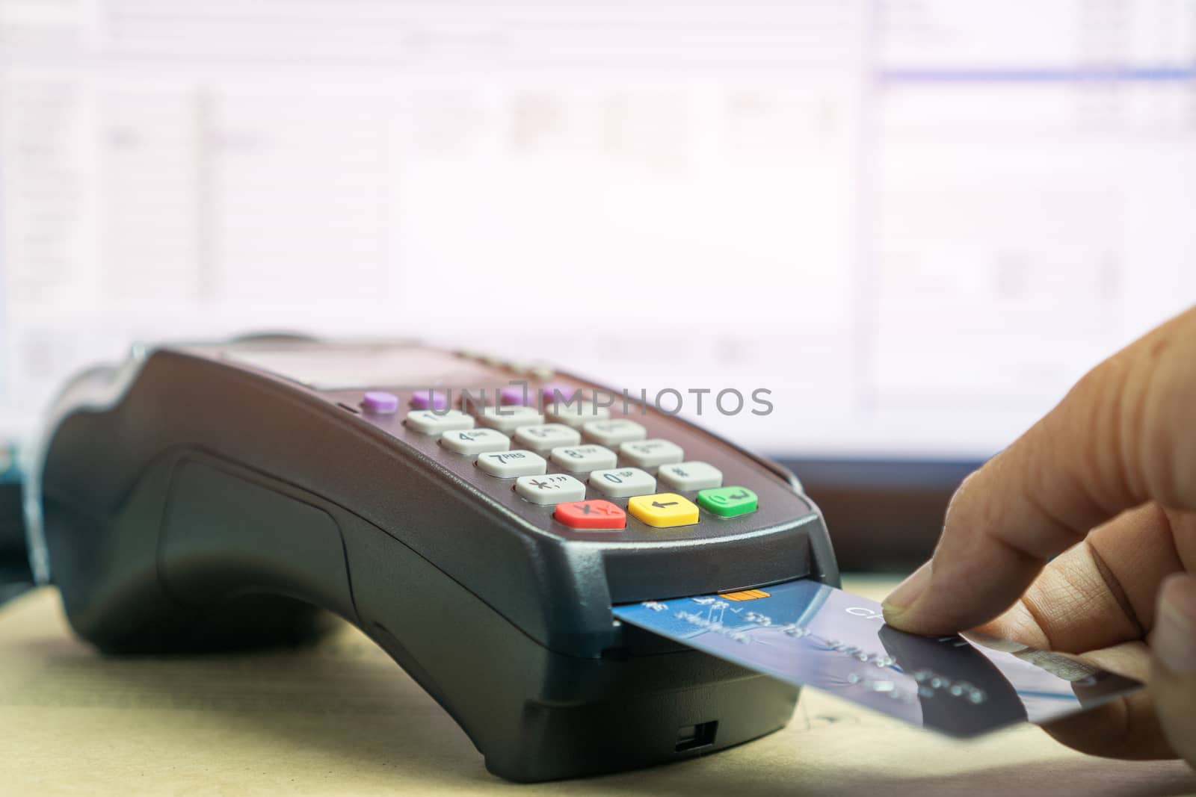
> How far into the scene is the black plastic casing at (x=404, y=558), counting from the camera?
29.2 centimeters
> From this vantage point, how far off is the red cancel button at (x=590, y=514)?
28.0 centimeters
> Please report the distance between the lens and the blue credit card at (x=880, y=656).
26.6 centimeters
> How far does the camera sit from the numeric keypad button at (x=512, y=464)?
29.5 centimeters
